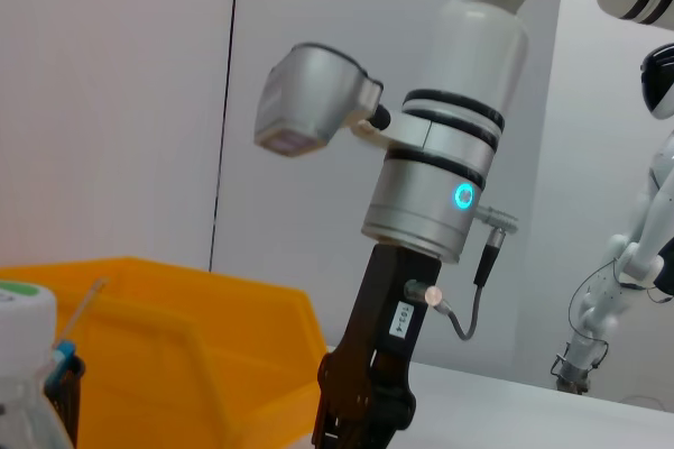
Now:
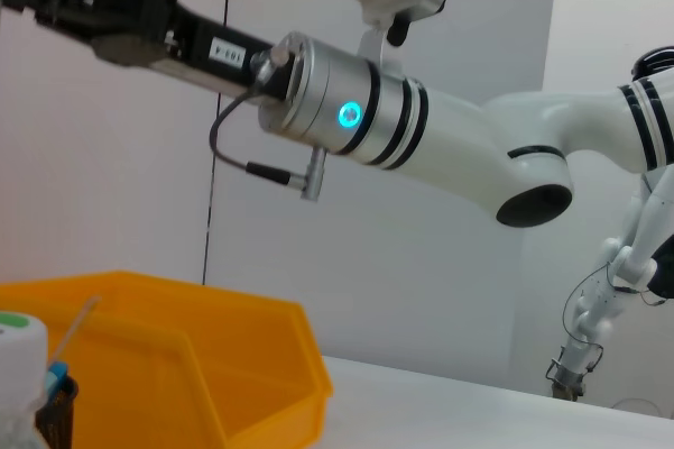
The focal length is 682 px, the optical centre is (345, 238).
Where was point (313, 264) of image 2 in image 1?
[319, 254]
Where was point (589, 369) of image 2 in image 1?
[594, 365]
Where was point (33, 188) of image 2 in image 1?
[42, 173]
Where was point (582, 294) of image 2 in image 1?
[588, 290]
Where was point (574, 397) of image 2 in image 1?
[579, 393]
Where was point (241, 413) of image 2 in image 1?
[245, 398]
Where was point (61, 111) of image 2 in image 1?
[70, 97]
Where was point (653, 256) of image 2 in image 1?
[660, 253]
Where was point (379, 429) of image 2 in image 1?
hidden
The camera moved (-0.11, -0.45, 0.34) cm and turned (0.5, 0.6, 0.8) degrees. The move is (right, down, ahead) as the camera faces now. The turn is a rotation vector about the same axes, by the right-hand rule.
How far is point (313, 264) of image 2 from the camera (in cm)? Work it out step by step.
Same point in image 1: (319, 254)
Lens distortion: small
With the camera's turn undone = (319, 254) rotated by (-0.5, -0.6, -0.8) degrees = (312, 260)
Parallax in y = 260 - 264 = -4 px, too small to triangulate
Depth ≈ 86.2 cm
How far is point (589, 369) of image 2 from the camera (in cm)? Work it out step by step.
Same point in image 1: (594, 365)
Lens distortion: small
With the camera's turn undone = (594, 365) rotated by (-0.5, -0.6, -0.8) degrees = (588, 367)
Parallax in y = 367 - 369 = -2 px, too small to triangulate
Depth ≈ 192.4 cm
